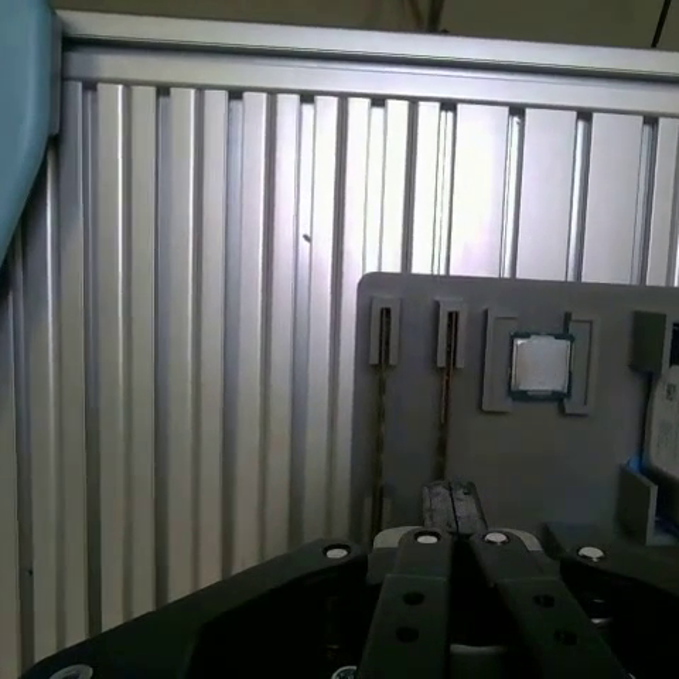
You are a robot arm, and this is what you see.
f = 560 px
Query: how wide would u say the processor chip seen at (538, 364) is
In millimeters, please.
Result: Looks like 33 millimeters.
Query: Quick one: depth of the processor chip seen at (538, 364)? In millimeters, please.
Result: Around 312 millimeters.
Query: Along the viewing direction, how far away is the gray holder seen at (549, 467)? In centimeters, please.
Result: The camera is 32.9 centimeters from the gray holder seen at (549, 467).
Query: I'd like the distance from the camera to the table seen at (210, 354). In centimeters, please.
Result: Somewhere near 32.4 centimeters.
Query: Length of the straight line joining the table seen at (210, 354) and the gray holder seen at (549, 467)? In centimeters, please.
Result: Approximately 20.9 centimeters.
